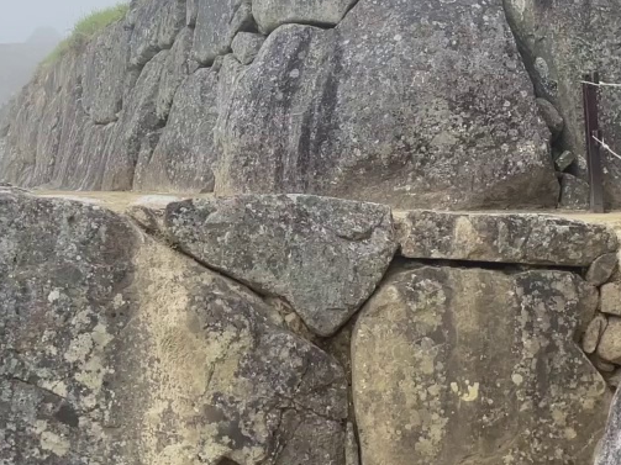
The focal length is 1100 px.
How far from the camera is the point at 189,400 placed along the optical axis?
158 inches

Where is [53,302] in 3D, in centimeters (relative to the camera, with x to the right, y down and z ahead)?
(-91, 25, 389)

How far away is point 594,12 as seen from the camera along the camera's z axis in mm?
6114

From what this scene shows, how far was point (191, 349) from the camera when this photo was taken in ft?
13.2

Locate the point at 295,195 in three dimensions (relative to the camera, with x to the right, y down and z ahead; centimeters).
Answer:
(-6, -14, 425)

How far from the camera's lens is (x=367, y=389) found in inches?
167

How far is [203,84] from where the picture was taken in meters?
7.80

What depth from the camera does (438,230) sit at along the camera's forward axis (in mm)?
4339

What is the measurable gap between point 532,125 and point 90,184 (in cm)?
526

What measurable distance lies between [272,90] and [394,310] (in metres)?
2.45

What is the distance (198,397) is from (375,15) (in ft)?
9.58

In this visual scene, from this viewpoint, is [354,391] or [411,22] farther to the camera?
[411,22]

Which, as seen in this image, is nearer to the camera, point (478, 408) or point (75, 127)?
point (478, 408)

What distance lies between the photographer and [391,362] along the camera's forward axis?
4.24 m

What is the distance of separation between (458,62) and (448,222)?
183 centimetres

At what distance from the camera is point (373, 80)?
235 inches

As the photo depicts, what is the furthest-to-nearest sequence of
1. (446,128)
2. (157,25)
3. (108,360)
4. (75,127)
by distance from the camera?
(75,127) > (157,25) > (446,128) > (108,360)

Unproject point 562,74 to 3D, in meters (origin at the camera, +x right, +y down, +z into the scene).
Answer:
(1.39, -0.88, 6.05)

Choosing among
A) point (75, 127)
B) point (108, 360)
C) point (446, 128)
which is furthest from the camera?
point (75, 127)

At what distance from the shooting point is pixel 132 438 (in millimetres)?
3924

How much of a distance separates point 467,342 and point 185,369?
1.10m

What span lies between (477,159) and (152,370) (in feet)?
8.20

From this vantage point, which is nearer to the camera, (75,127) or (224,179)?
(224,179)
